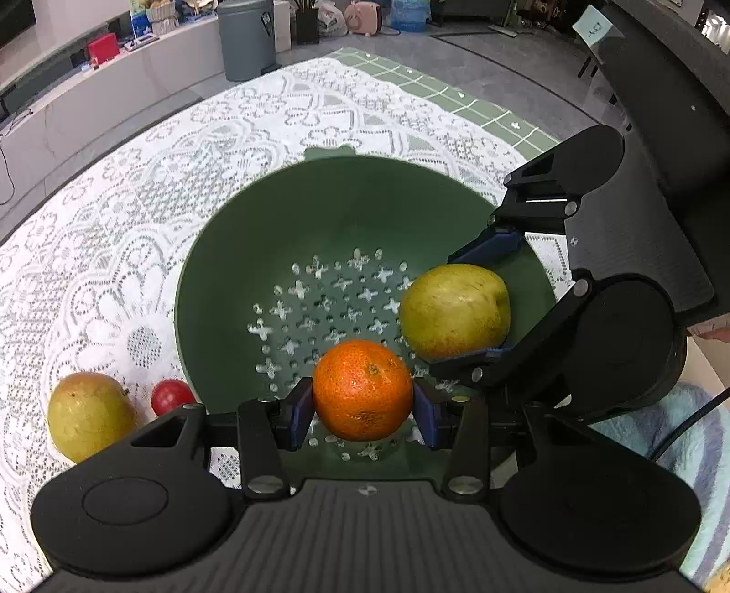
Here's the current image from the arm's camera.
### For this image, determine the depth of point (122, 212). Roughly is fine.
28 centimetres

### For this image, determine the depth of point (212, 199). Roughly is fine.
30 centimetres

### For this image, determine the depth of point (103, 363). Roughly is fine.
21 centimetres

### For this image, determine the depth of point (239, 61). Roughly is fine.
116 centimetres

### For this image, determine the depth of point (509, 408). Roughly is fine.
13 centimetres

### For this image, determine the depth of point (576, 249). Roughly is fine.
12 centimetres

